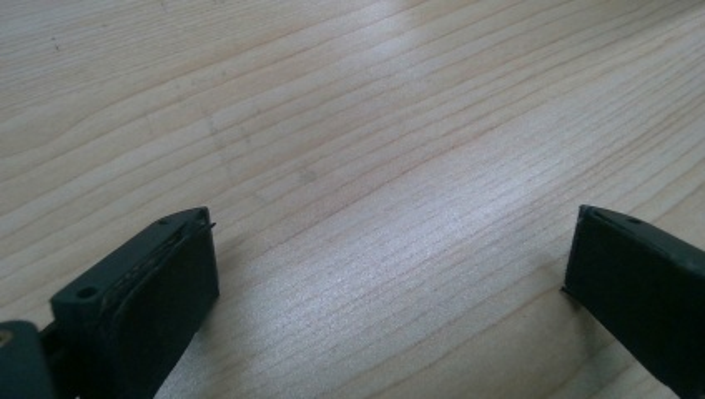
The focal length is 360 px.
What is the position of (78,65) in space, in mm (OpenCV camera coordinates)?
(-103, -50, 135)

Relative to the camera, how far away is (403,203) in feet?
0.354

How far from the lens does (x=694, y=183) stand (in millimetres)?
109

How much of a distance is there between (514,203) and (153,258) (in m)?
0.095

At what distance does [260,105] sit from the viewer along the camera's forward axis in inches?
4.92

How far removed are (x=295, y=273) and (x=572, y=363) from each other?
7.4 cm

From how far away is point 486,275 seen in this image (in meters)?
0.098

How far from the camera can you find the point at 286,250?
0.102 metres

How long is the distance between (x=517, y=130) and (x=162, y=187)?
116 millimetres

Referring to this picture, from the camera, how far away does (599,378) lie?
0.086 metres

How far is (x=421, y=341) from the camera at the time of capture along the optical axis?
0.298 ft

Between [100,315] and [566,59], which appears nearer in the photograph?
[100,315]

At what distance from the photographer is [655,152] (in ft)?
0.375

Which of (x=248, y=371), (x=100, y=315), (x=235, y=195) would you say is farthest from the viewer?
(x=235, y=195)

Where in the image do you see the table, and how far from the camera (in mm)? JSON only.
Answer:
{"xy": [350, 125], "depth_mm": 121}

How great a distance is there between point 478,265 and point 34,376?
0.302 feet

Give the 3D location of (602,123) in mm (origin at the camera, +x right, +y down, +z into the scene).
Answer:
(83, -25, 119)

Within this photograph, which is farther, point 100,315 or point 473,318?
point 473,318
